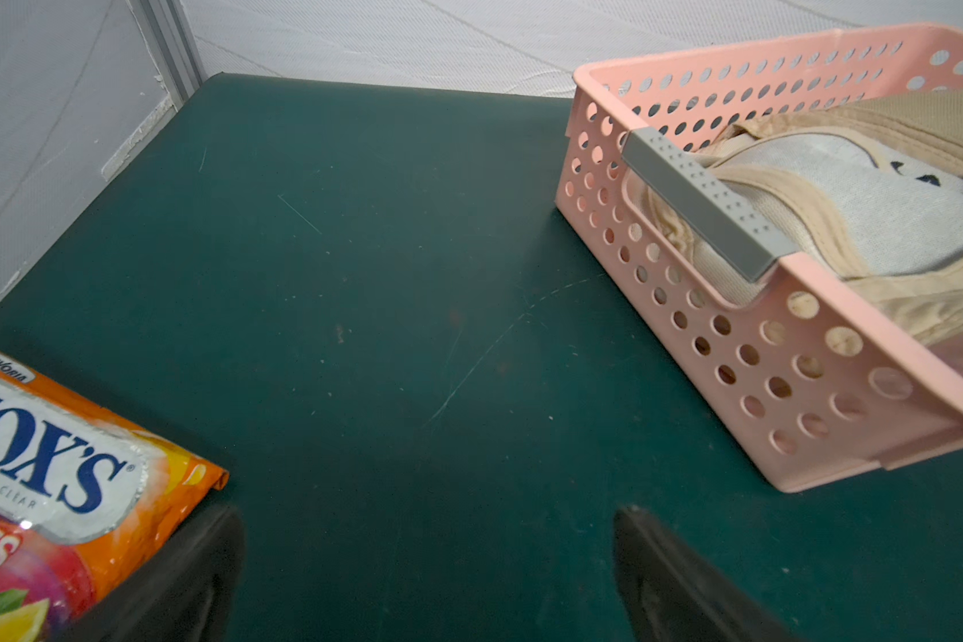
- Can you tell how far the basket at x=810, y=382 is from the camera (centimetres)? Just the number.
= 13.1
- how far forward along the gripper's pointing direction is the candy bag at x=0, y=484 relative to the finger tips
Use centimetres. Just the number.
= 3.5
- What is the projected distance from the fingertips to the baseball cap at x=858, y=216 along the approach direction (centimetres)? Just the number.
= 11.2
